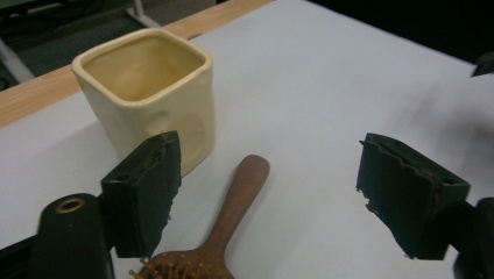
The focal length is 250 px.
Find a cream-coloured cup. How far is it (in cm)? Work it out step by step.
Position in the image: (145, 72)
Opposite edges: (127, 35), (193, 167)
Apparent span = √((193 - 127)² + (167 - 35)²) = 148 px
Real span ≈ 12.8 cm
Depth = focal length × real span / apparent span = 250 × 12.8 / 148 = 21.6 cm
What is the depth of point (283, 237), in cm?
22.0
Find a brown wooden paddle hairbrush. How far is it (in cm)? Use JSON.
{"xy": [199, 263], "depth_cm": 18.6}
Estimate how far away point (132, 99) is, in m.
0.235
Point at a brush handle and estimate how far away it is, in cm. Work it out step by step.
Position in the image: (253, 170)
Opposite edges: (210, 256), (259, 157)
Apparent span = √((259 - 210)² + (256 - 157)²) = 110 px
Real span ≈ 10.0 cm
Depth = focal length × real span / apparent span = 250 × 10.0 / 110 = 22.7 cm
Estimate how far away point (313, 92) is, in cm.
34.7
